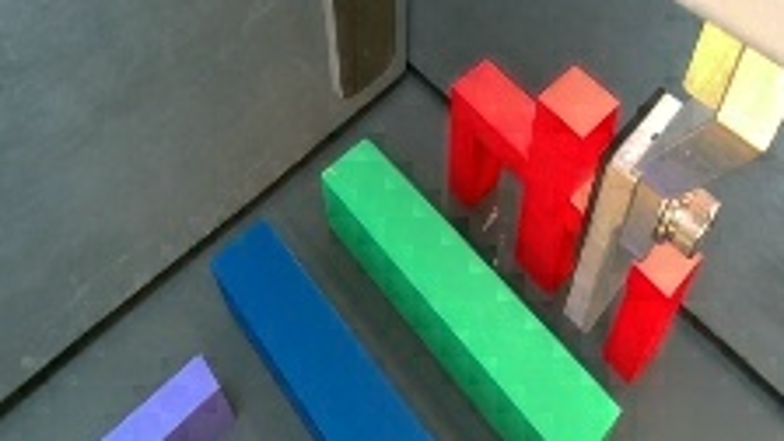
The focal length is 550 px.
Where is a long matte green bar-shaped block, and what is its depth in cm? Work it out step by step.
Pixel: (537, 397)
Edges: (432, 347), (505, 287)
Apparent size = √((505 − 432)² + (347 − 287)²) = 94 px
Real size ≈ 4.9 cm
Distance = focal length × real size ÷ apparent size = 550 × 4.9 ÷ 94 = 28.7 cm
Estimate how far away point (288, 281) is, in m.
0.303
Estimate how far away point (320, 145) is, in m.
0.403
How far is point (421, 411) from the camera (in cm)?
30.8
